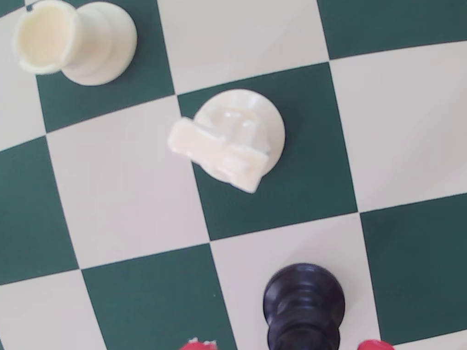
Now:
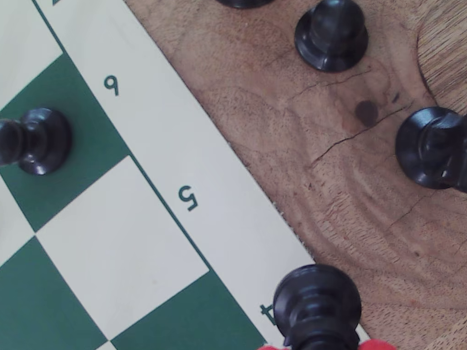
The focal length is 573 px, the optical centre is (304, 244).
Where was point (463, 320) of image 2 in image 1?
out of view
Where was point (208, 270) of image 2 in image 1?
out of view
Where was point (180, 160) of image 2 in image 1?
out of view
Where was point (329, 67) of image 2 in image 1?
out of view
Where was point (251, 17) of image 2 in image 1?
out of view
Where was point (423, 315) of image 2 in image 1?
out of view
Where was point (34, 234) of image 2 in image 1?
out of view
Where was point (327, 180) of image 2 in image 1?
out of view
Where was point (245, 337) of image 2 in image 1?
out of view
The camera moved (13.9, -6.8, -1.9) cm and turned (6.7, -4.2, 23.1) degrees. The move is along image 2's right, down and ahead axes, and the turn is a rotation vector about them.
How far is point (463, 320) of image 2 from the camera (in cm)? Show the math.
Same point in image 1: out of view, so can't triangulate
Depth ~ 15.3 cm
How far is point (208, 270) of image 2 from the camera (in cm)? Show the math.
Same point in image 1: out of view, so can't triangulate
Depth ~ 14.8 cm
